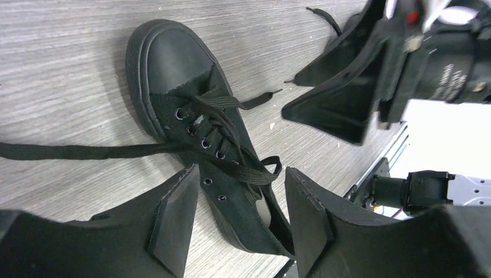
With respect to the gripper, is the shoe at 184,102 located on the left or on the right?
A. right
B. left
B

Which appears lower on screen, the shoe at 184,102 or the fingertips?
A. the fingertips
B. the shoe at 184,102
A

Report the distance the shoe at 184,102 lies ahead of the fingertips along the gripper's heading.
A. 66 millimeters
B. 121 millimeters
A

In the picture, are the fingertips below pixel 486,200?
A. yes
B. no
B

